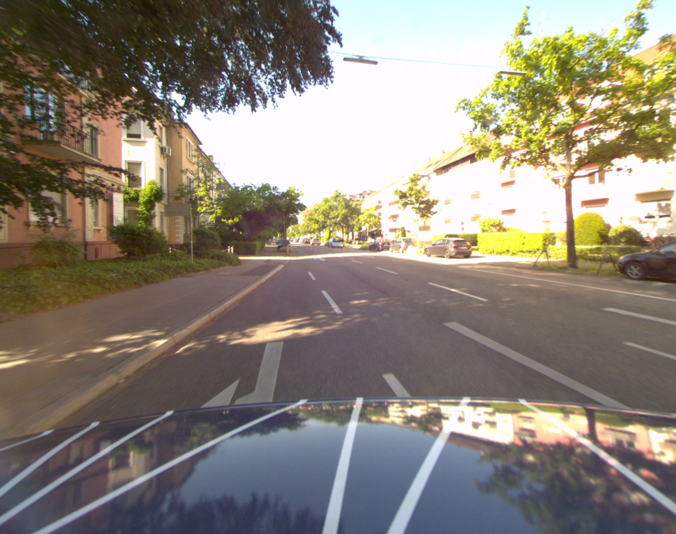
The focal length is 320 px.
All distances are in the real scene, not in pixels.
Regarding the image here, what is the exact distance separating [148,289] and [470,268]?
1339cm

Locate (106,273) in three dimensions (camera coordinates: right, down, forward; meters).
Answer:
(-7.25, 0.14, 10.62)

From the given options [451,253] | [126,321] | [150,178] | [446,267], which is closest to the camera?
[126,321]

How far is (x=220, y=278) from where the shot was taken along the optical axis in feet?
44.1

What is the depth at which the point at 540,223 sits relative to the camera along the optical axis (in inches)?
1101

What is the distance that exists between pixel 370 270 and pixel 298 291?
18.3 ft

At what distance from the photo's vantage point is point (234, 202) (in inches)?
1114

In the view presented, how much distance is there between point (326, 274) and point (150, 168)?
63.3 feet

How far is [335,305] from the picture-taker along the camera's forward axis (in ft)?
26.1

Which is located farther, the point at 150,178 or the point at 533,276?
the point at 150,178

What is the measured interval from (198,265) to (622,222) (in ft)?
89.4

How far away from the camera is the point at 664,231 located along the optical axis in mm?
18445

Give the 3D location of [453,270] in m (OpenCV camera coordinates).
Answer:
(5.31, 0.14, 14.10)

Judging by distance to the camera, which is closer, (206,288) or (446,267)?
(206,288)

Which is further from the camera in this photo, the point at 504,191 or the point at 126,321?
the point at 504,191

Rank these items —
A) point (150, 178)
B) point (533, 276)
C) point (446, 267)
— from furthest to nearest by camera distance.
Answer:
point (150, 178) → point (446, 267) → point (533, 276)

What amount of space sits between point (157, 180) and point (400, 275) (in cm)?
2254

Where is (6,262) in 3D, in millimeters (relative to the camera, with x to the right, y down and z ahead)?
(-10575, -205, 11004)

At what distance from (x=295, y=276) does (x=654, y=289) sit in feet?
41.8

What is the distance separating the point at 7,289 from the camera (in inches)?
309

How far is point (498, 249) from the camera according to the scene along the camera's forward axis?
74.4 ft

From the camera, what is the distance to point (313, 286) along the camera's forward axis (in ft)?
37.3

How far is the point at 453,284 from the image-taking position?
32.9 feet
